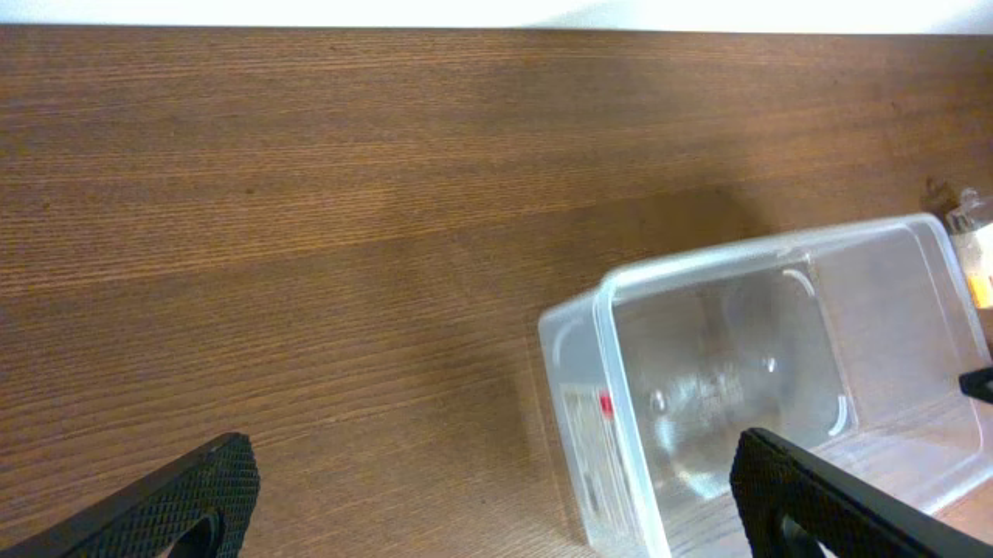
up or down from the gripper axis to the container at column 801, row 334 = down
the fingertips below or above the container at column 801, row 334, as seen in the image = below
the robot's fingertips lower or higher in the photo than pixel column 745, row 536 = higher
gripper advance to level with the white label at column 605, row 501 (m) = 0.148
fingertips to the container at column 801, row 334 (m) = 0.416
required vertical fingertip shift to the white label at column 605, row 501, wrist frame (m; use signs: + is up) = -0.187
